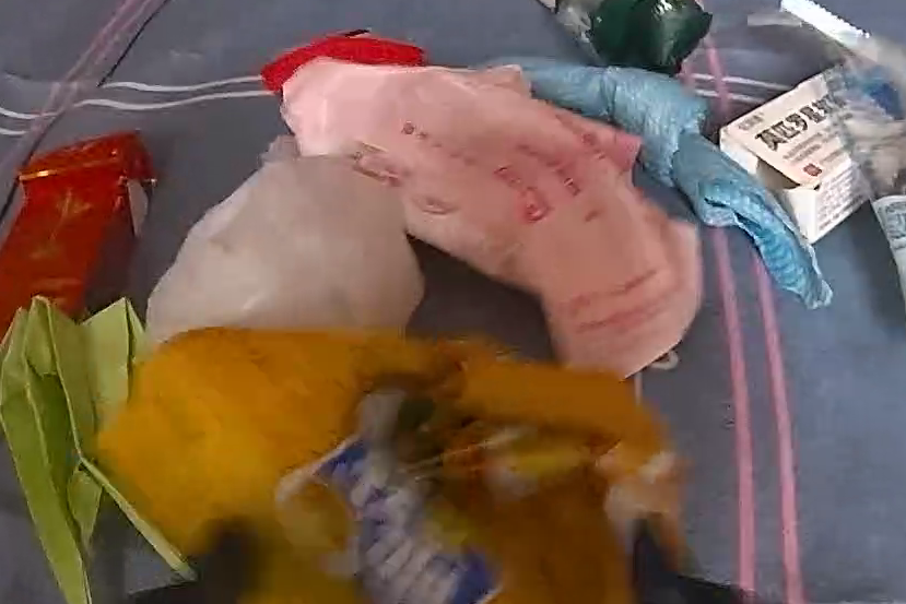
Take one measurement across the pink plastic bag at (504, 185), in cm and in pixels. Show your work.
True span ≈ 5.5 cm
Endpoints: (449, 254), (565, 110)
Span in pixels = √((565 − 449)² + (254 − 110)²) = 185 px
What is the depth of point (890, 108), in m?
0.19
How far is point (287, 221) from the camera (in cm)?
16.0
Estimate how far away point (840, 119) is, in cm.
20.1
